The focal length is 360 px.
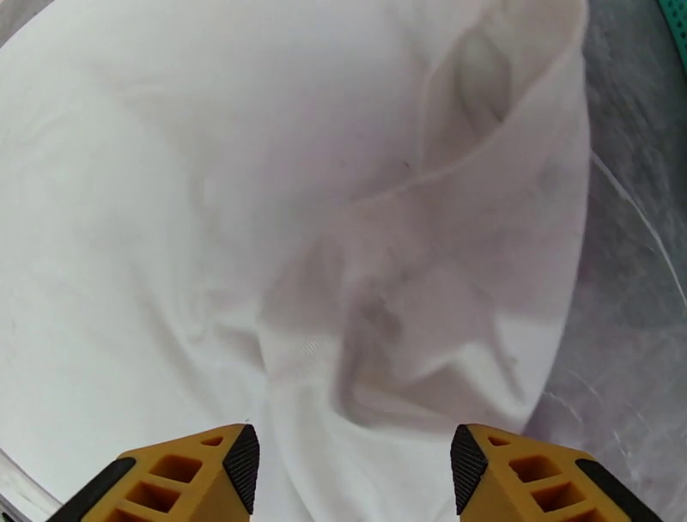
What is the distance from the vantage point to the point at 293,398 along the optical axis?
0.160m

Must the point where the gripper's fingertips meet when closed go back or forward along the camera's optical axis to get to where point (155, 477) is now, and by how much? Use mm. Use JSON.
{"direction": "back", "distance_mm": 35}

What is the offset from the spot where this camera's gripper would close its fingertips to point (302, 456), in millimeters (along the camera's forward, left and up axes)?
(72, 28, -48)

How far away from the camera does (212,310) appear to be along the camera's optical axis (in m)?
0.159

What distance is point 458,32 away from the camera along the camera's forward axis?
147 mm

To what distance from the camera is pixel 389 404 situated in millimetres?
158

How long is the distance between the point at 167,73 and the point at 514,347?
0.735 ft

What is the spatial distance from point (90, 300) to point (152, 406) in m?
0.069

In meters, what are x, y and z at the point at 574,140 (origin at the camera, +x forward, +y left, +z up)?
(0.149, -0.112, 0.062)

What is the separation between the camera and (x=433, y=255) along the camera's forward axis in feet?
0.507

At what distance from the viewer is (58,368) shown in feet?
0.540

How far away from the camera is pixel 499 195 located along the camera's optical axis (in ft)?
0.499

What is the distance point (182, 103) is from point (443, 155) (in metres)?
0.130

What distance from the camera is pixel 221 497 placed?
2.41 inches

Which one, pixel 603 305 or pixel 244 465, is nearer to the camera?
pixel 244 465

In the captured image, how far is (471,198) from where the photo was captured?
0.153 metres

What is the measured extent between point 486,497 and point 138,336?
173 millimetres

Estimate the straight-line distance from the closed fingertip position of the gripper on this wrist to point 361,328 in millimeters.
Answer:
70

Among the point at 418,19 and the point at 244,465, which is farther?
the point at 418,19

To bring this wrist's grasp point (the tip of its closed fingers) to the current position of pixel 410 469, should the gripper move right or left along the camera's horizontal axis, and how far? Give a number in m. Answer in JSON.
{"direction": "right", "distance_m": 0.026}

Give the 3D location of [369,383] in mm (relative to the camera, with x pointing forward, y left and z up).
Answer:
(158, -7, -54)

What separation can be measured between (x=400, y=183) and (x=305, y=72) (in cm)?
6.9

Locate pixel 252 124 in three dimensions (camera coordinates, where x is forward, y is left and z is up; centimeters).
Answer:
(15.3, 4.7, 6.3)

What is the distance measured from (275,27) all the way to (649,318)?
26.2 centimetres
